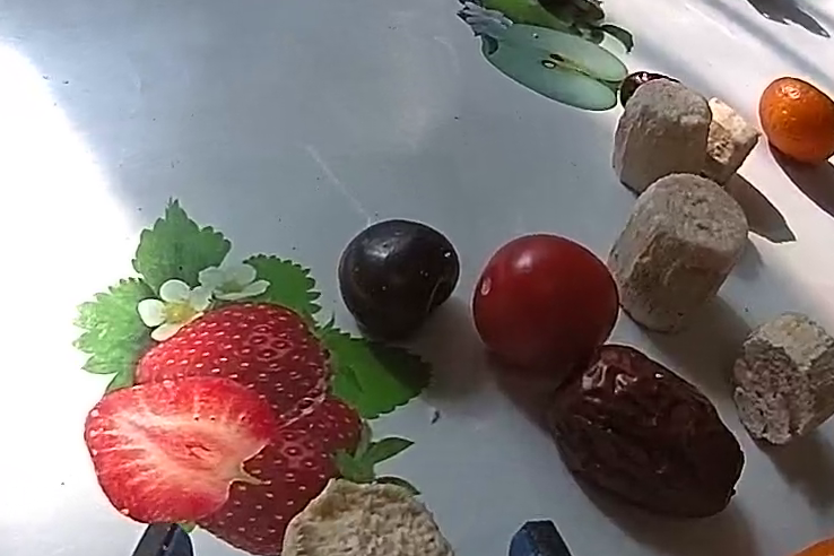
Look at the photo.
To pass between the dark plum and the red tomato located at column 545, row 302 without going around either, which side of the red tomato located at column 545, row 302 should the fingers skim past, right or left?
=> left
If the aim is to nudge the dark plum so it ends up nearer the wrinkled date, should the gripper contact the dark plum on its right or left side from the camera's perspective?
=> left
Treating the picture as a map oriented with north at the top, which is further south: the red tomato located at column 545, row 302 or the wrinkled date?
=> the wrinkled date
